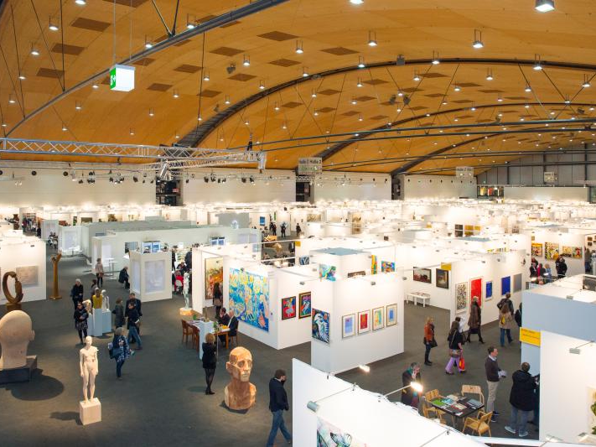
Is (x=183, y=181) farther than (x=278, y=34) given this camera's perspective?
Yes

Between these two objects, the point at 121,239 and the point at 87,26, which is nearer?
the point at 87,26

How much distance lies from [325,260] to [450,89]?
49.3ft

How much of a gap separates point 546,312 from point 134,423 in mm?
7178

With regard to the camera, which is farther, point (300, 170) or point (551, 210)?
point (551, 210)

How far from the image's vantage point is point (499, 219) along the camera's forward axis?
2784 centimetres

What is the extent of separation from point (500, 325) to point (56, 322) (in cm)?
1131

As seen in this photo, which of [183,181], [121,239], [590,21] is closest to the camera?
[590,21]

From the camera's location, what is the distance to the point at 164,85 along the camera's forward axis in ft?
73.5

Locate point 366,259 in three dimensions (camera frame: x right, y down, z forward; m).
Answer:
(2.06, 1.08, 14.36)

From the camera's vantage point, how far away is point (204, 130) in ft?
113

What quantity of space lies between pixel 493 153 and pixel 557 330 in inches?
872

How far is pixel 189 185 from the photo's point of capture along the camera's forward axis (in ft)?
133

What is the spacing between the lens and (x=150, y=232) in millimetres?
20878

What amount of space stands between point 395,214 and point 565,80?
15607mm

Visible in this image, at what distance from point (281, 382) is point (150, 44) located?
12.6 meters

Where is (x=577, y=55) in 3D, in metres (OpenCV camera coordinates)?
(8.75, -5.26, 15.12)

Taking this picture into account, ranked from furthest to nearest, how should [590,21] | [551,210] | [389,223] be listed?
[551,210]
[389,223]
[590,21]

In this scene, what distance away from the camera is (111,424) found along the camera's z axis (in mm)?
7289

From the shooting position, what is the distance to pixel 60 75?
19200mm

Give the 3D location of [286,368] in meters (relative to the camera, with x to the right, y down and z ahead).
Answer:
(-0.24, 2.95, 9.71)

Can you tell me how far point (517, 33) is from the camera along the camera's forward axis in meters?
13.6

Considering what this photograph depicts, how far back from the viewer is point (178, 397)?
8.26 metres
